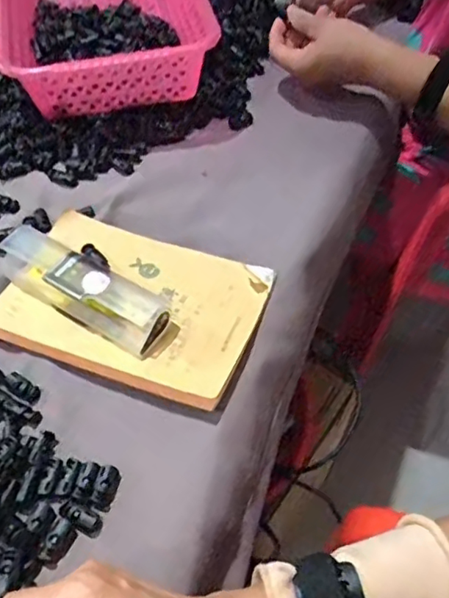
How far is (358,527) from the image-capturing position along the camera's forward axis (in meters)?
0.414

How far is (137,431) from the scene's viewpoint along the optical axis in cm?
42.1

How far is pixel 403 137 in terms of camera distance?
71.4 centimetres

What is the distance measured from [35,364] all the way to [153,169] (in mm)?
241

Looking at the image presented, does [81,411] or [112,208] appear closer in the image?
[81,411]

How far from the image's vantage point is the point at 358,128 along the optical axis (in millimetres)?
670

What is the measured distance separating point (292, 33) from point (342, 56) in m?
0.067

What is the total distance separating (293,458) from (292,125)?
37.6cm

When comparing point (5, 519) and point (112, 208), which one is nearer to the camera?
point (5, 519)

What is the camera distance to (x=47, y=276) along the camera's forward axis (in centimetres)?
45.5

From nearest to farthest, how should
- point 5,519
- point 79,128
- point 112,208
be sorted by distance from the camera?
point 5,519 < point 112,208 < point 79,128

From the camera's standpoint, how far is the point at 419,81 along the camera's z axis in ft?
2.012

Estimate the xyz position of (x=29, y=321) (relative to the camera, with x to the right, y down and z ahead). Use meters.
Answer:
(-0.160, 0.019, 0.471)

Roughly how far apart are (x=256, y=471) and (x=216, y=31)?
409mm

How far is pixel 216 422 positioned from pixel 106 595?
0.517 feet

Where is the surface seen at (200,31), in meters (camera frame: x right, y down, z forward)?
(-0.024, -0.268, 0.589)

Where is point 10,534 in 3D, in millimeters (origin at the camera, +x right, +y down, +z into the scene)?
(-136, 150, 360)

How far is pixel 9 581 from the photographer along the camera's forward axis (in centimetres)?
33.7

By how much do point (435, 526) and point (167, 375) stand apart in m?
0.210

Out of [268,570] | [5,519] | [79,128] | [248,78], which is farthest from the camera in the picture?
[248,78]

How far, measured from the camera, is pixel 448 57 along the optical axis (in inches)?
23.33

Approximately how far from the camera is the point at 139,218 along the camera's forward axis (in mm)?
549

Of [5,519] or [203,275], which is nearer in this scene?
[5,519]
